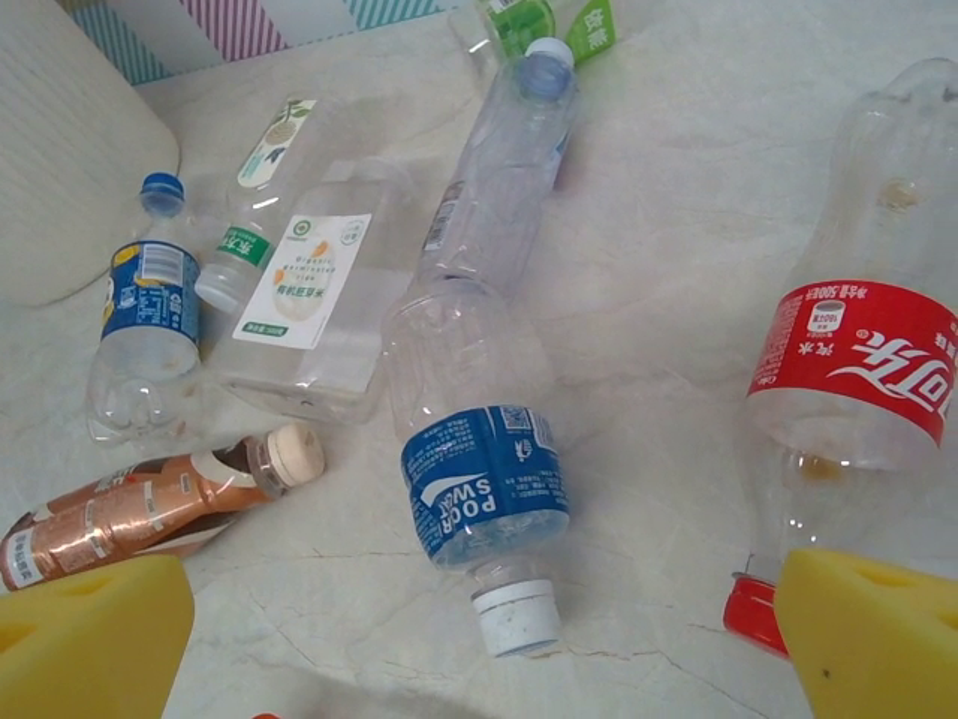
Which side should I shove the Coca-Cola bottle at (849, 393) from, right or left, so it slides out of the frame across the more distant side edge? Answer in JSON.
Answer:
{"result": "right"}
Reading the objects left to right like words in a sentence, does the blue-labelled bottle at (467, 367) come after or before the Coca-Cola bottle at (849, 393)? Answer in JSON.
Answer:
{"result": "before"}
